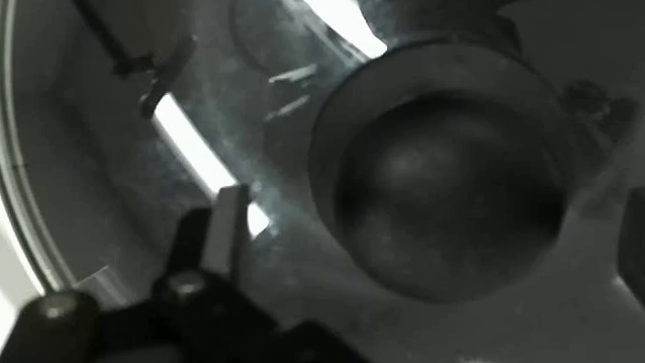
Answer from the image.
| depth of pixel column 599, row 212 | 289 mm |
| est. distance pixel column 11, row 355 to pixel column 470, row 259 | 91 mm |
| pixel column 11, row 355 vs pixel column 514, row 252 closest | pixel column 11, row 355 |
| pixel column 514, row 200 camera range | 153 mm |
| pixel column 433, row 266 → pixel column 514, row 200 length | 21 mm |
| measured depth of pixel column 24, row 297 | 351 mm |
| depth to pixel column 470, row 259 | 156 mm |
| pixel column 433, row 266 depth value | 157 mm |
